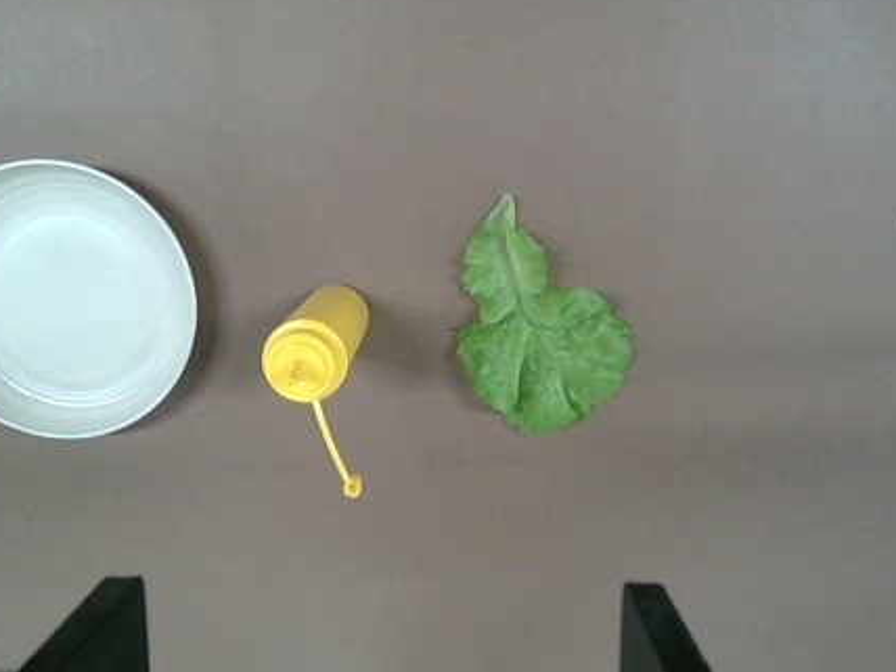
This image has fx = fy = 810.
Operator: From the wrist camera's view, if the gripper slides right, is it moving toward or away from the yellow squeeze bottle near column 310, row 346?
Robot: Away from
Operator: Working left-to-right across the frame, which of the green lettuce leaf and the yellow squeeze bottle near column 310, row 346 gets handled last, the yellow squeeze bottle near column 310, row 346 or the green lettuce leaf?
Robot: The green lettuce leaf
Operator: When packing items in order from the camera's right side to its left side, would the gripper be packed before the green lettuce leaf?
Robot: No
